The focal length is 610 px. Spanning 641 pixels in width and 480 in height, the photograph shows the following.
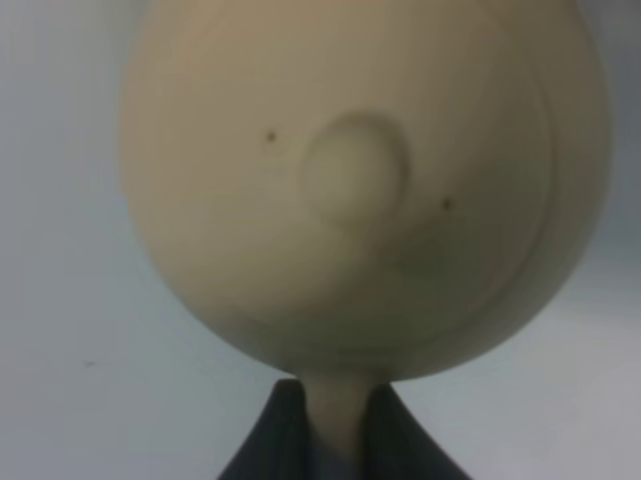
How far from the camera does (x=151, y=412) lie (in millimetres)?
227

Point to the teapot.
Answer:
(361, 180)

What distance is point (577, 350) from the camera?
196 mm

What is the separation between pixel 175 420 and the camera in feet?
0.74

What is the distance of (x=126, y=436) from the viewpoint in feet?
0.76

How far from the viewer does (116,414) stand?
0.23 metres

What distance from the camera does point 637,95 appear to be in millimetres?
167

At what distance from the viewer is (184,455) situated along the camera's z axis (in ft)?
0.75
